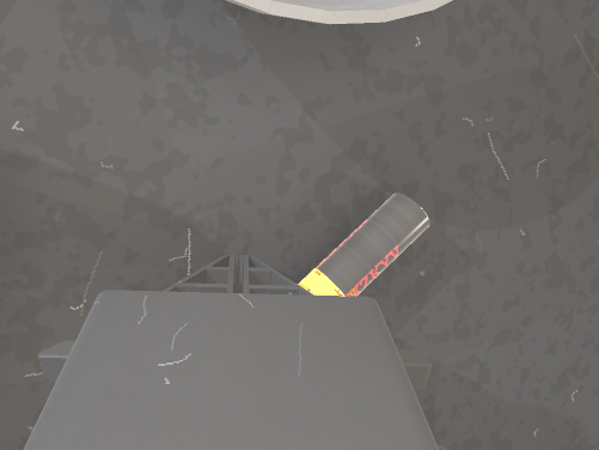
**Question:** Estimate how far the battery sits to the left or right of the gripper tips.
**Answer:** right 1.9 inches

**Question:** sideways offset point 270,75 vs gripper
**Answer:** right 0.5 inches

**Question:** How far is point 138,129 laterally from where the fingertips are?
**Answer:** left 1.3 inches

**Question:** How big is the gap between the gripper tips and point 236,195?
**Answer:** 0.9 inches

